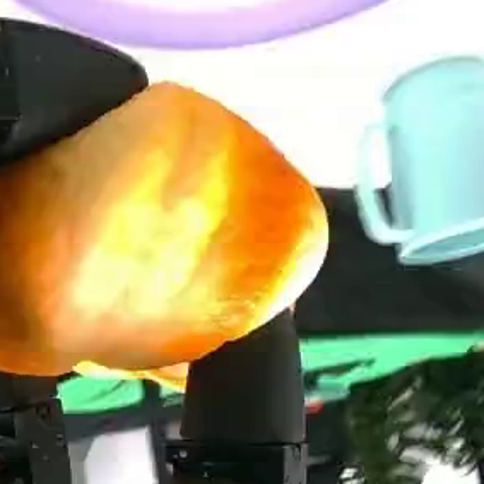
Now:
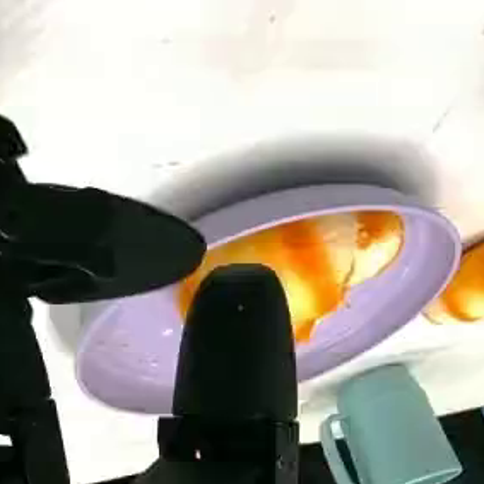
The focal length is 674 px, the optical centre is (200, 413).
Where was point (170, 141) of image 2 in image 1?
out of view
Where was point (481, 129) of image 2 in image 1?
out of view
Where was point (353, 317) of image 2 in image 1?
out of view
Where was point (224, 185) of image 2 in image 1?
out of view
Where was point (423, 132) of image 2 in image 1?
out of view
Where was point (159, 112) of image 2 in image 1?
out of view
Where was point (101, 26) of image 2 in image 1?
out of view
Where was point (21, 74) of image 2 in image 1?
out of view
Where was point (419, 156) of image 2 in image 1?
out of view
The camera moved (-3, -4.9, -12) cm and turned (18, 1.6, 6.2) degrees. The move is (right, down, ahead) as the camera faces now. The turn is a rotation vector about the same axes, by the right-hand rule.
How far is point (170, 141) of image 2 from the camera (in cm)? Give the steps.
Match in image 1: out of view, so can't triangulate
Depth by eye ~ 23.0 cm
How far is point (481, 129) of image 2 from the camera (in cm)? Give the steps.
Match in image 1: out of view, so can't triangulate
Depth by eye ~ 27.8 cm
